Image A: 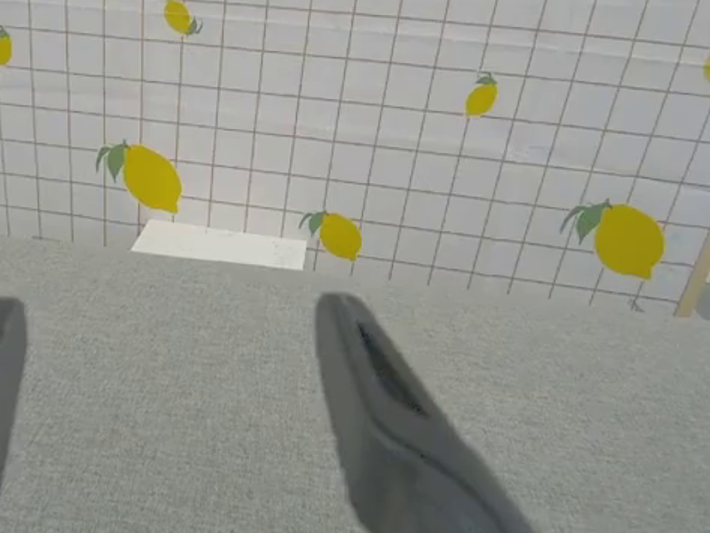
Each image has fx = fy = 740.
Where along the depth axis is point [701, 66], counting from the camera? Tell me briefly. Maybe 0.902 m.
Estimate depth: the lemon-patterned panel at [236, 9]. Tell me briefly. About 0.852 m.
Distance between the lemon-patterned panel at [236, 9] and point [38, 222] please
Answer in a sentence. I get 0.398 m.
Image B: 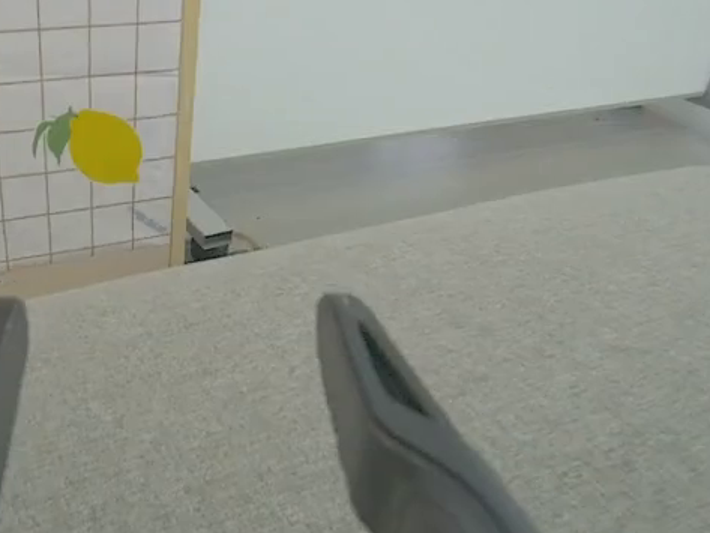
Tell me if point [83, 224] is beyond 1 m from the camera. no
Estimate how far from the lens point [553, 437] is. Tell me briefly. Estimated at 0.241 m.
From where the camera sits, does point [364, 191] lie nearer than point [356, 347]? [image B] no
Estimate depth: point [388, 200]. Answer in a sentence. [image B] I'd say 1.198 m.
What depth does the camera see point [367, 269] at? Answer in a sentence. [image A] I'd say 1.012 m.
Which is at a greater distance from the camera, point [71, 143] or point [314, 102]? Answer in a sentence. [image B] Point [314, 102] lies farther out.
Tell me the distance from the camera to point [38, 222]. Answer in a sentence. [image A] Point [38, 222] sits about 0.959 m away.
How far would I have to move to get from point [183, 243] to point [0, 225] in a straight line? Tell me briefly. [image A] Somewhere around 0.290 m.
